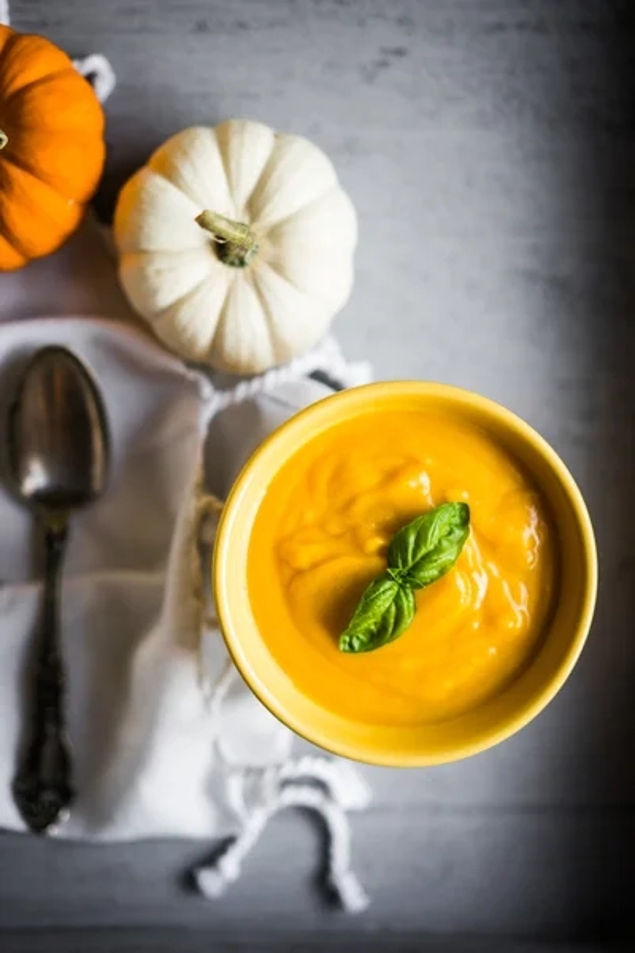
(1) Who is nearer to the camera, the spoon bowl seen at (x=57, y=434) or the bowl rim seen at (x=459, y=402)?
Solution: The bowl rim sits closer.
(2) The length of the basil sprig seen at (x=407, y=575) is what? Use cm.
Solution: It's 6 cm long.
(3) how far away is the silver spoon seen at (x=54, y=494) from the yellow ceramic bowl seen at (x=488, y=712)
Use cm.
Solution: It's about 19 cm.
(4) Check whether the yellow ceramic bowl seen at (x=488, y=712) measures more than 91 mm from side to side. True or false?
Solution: True.
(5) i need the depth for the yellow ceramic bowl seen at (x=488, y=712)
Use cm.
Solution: Looks like 50 cm.
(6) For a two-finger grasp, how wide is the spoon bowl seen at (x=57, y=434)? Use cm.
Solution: Somewhere near 4 cm.
